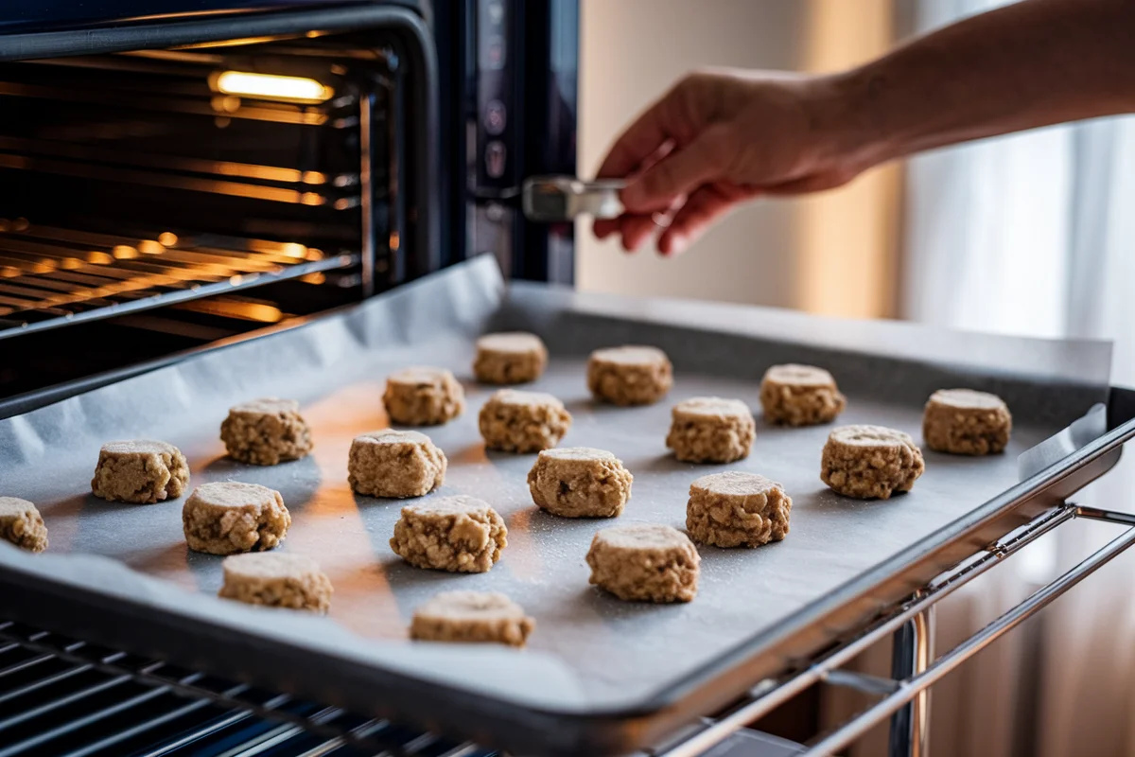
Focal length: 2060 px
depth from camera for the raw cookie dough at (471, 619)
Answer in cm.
80.2 centimeters.
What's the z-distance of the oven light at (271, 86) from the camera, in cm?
The depth is 108.2 centimeters.
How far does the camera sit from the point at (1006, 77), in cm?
That's 107.1 centimeters.
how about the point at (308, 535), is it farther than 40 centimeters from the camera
Yes
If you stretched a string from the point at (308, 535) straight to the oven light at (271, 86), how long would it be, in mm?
It comes to 269 millimeters.
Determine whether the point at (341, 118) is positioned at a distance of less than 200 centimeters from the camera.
Yes
